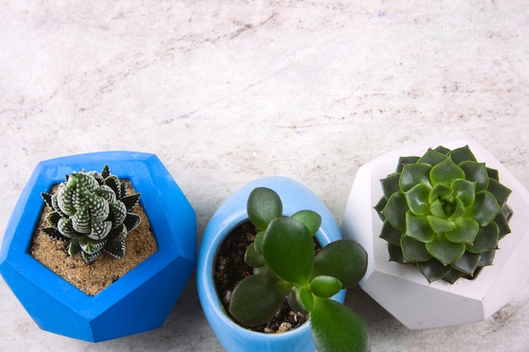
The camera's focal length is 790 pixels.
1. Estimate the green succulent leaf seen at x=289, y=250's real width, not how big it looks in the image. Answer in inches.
About 1.0 inches.
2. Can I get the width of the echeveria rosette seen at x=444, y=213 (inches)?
Somewhere near 3.0 inches.
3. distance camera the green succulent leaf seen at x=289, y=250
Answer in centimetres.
Maybe 40.9 centimetres.
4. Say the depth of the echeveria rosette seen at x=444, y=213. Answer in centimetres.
About 46.3 centimetres from the camera.
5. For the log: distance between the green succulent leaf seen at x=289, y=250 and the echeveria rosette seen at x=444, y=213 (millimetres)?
That's roughly 108 millimetres.
